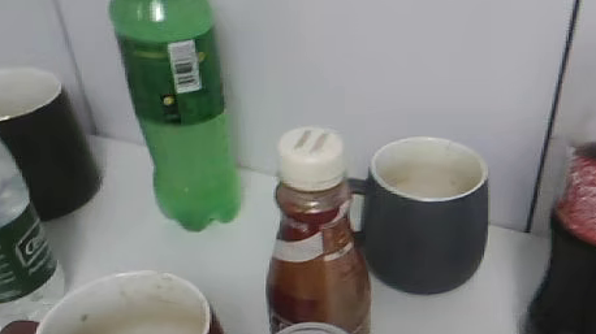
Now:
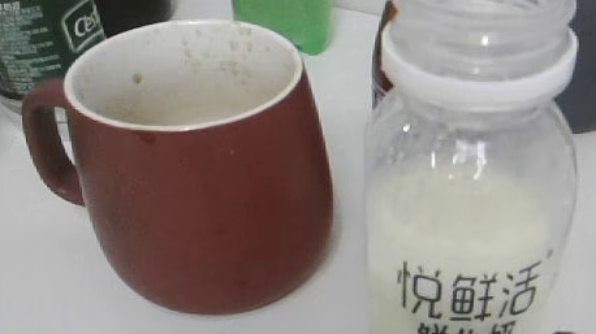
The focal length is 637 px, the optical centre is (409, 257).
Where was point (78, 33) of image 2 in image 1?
[28, 251]
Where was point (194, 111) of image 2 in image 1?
[129, 328]
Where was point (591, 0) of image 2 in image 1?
[430, 211]
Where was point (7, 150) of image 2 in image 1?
out of view
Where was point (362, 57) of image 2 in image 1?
[267, 222]
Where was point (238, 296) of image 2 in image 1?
out of view
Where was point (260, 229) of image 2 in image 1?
out of view
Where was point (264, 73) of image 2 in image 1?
[183, 305]
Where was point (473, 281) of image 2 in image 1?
out of view
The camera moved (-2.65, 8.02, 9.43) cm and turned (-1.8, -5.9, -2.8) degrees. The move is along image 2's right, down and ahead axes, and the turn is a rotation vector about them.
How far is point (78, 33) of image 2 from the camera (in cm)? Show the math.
Same point in image 1: (28, 251)
Lens distortion: small
With the camera's turn undone = (28, 251) rotated by (1.8, 5.9, 2.8) degrees = (113, 216)
Parallax in y = 216 - 33 = 183 px
Pixels from centre = 216 - 257 = -41 px
Depth = (focal length * move down - pixels from centre * move ahead) / parallax = (637 * 8.02 - (-41) * 9.43) / 183 = (5108.74 - (-386.63)) / 183 = 5495.37 / 183 = 30.0 cm
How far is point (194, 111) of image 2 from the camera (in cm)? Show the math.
Same point in image 1: (129, 328)
Lens distortion: small
With the camera's turn undone = (129, 328) rotated by (1.8, 5.9, 2.8) degrees = (202, 294)
Parallax in y = 294 - 111 = 183 px
Pixels from centre = 294 - 257 = 37 px
Depth = (focal length * move down - pixels from centre * move ahead) / parallax = (637 * 8.02 - 37 * 9.43) / 183 = (5108.74 - 348.91) / 183 = 4759.83 / 183 = 26.0 cm
